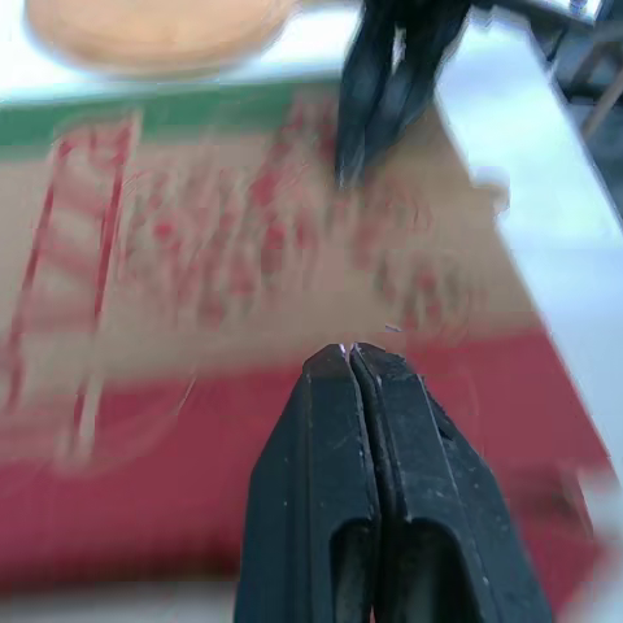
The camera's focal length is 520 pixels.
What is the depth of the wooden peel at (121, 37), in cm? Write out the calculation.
Physical size ≈ 16.5 cm
Edge pixels: (39, 37), (269, 37)
Apparent size = 269 - 39 = 230 px
Distance = focal length * physical size / apparent size = 520 * 16.5 / 230 = 37.3 cm
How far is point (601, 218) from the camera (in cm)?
30.1
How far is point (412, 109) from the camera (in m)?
0.19
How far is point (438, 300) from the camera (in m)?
0.15
